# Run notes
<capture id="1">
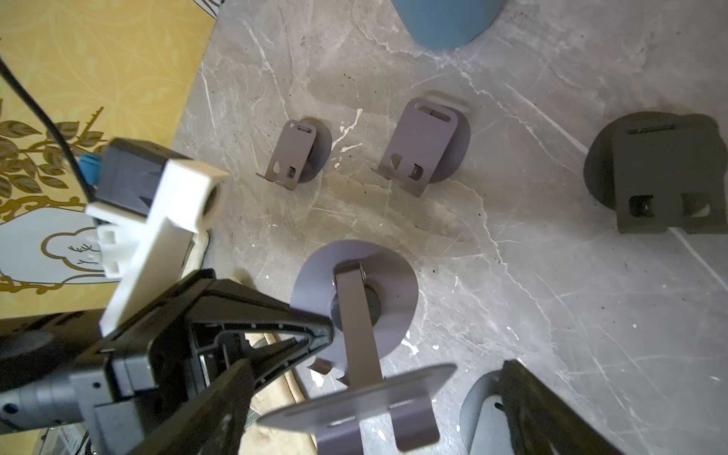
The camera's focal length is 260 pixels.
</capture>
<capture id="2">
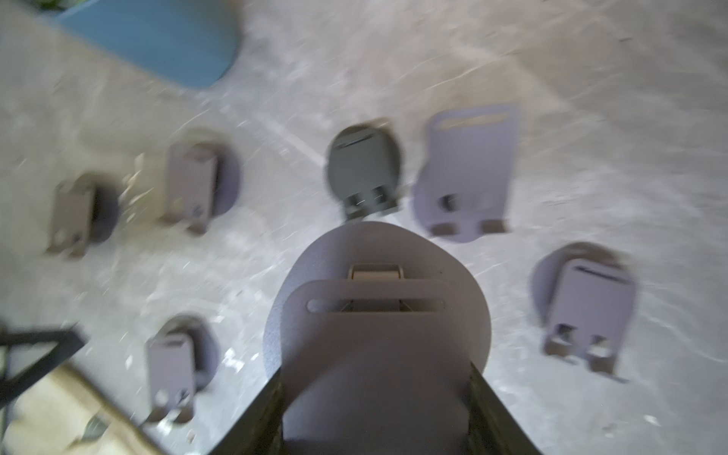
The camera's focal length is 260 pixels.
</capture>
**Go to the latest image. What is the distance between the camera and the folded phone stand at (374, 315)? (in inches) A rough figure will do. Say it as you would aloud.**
three inches

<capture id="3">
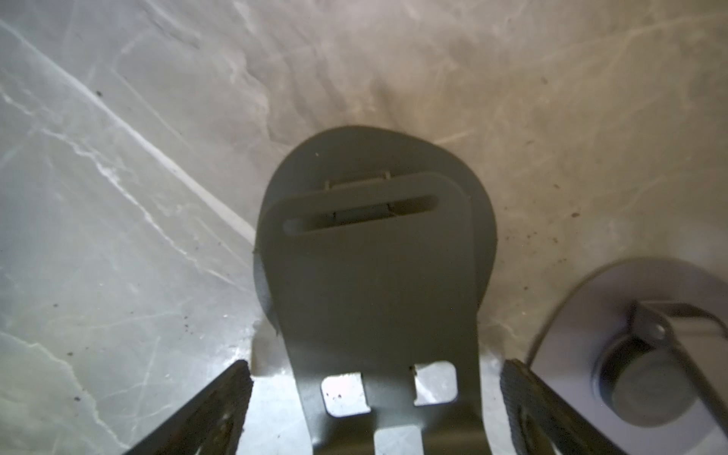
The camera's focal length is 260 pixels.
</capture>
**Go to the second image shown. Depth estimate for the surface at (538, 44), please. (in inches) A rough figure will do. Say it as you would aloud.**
ten inches

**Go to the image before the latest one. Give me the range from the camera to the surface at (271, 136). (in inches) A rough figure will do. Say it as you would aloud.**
eleven inches

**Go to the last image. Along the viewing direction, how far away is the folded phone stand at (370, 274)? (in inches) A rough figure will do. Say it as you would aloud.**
three inches

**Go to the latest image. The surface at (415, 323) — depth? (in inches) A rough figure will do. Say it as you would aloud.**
three inches

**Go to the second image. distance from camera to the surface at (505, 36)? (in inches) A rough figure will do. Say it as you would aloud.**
ten inches

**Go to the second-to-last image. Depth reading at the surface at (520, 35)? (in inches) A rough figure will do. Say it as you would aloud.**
ten inches

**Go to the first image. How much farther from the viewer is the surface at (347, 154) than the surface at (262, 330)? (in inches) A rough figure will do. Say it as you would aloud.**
seven inches

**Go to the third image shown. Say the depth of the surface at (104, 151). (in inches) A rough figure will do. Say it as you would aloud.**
three inches

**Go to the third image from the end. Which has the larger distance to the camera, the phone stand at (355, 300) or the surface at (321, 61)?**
the surface at (321, 61)

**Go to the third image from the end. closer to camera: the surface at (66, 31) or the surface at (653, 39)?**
the surface at (653, 39)

